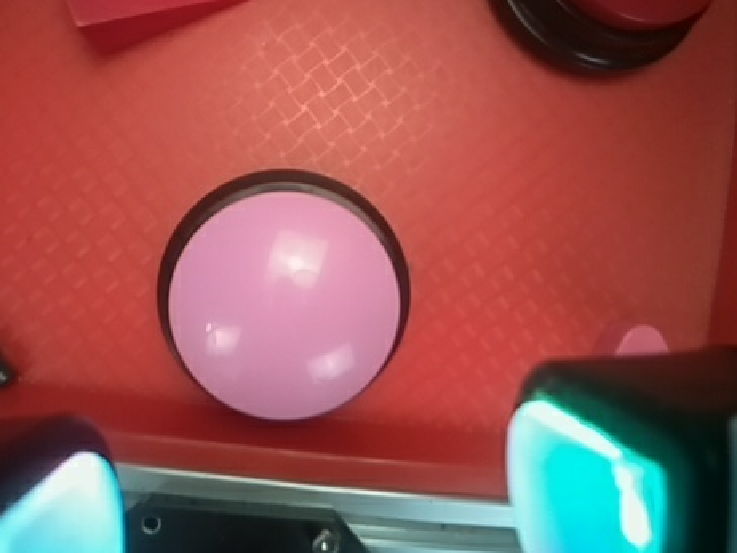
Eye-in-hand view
Estimate how far from the lens point (24,154) is. [centimetres] Answer: 17.5 cm
How far does the camera sit from point (349,5) (centimetres)? Answer: 18.7 cm
Tell me the distance from the camera to point (649,40). [centimetres] Answer: 18.4 cm
Need depth of point (627,111) from the camera. [centimetres] Answer: 20.5 cm
